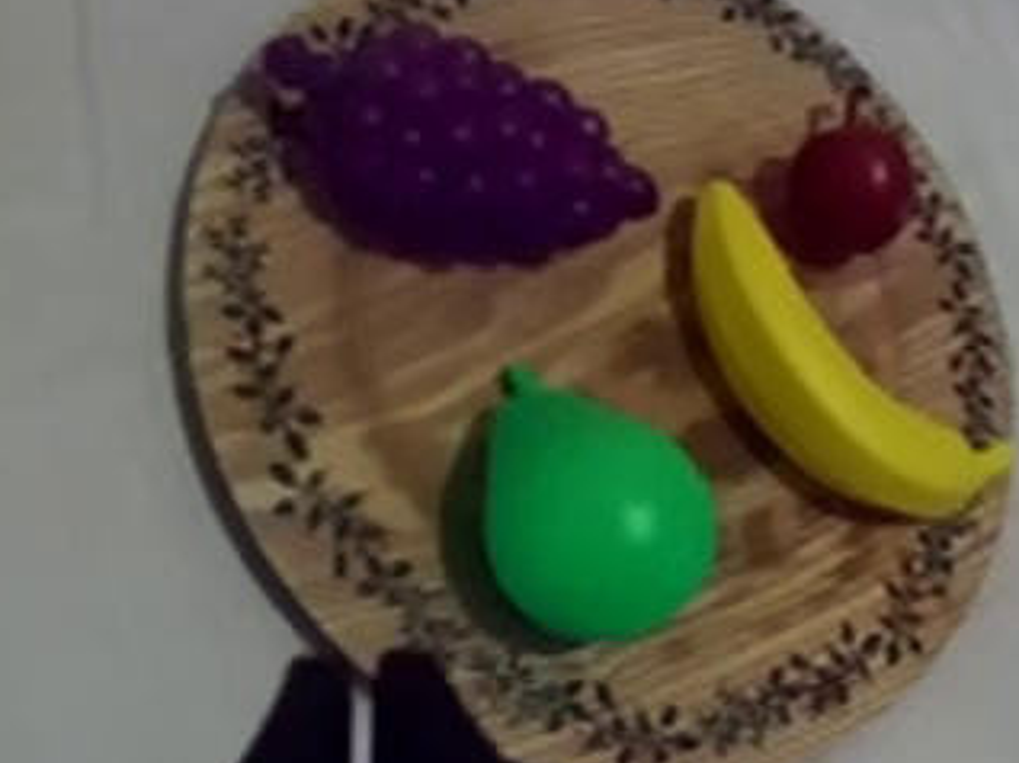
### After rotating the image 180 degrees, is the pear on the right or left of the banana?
right

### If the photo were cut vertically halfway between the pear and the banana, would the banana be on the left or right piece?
right

